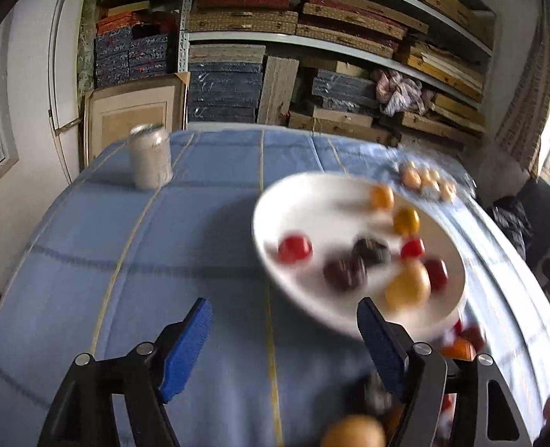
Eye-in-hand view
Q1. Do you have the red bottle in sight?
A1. Nope.

Q2. Does the photo show a large yellow fruit?
A2. Yep.

Q3. Any white plate in view?
A3. Yep.

